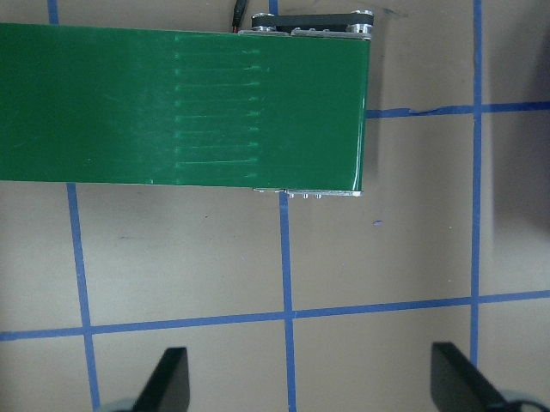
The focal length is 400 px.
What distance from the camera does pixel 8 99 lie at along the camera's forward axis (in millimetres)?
376

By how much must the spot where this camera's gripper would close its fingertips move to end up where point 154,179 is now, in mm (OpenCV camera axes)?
(-135, -83, 231)

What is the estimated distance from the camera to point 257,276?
1.589 feet

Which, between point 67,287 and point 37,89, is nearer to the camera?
point 37,89

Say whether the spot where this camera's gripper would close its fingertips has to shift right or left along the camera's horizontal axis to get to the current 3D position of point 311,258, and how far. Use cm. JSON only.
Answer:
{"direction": "right", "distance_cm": 2.8}

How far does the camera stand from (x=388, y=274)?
495mm

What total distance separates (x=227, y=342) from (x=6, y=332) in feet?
0.864

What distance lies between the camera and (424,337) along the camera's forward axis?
51.0cm

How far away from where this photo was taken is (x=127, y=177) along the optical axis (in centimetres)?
38.9

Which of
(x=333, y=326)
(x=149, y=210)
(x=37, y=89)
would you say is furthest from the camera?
(x=333, y=326)

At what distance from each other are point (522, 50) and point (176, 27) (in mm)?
405

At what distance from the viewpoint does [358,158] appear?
15.79 inches

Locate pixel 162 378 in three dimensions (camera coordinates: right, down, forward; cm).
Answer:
(-3.6, 5.4, 12.1)

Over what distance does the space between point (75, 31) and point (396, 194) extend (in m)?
0.383

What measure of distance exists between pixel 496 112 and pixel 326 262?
0.273 metres

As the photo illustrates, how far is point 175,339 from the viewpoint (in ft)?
1.601

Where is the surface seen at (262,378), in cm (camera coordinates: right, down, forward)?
(-2.2, 22.1, 50.2)

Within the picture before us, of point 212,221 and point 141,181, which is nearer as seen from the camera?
point 141,181

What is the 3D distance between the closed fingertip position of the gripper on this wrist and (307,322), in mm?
349

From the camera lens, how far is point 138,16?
1.433 ft

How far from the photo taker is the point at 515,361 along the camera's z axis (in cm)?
52.3

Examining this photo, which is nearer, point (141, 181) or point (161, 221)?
point (141, 181)

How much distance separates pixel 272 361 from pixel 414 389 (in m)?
0.191

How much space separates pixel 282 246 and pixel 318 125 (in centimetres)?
16.0

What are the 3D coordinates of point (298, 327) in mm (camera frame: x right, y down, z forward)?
(23, 155, 496)

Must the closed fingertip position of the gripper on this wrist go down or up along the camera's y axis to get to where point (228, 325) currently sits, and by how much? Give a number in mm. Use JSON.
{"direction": "down", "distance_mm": 91}

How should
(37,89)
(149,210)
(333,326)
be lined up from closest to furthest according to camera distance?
(37,89), (149,210), (333,326)
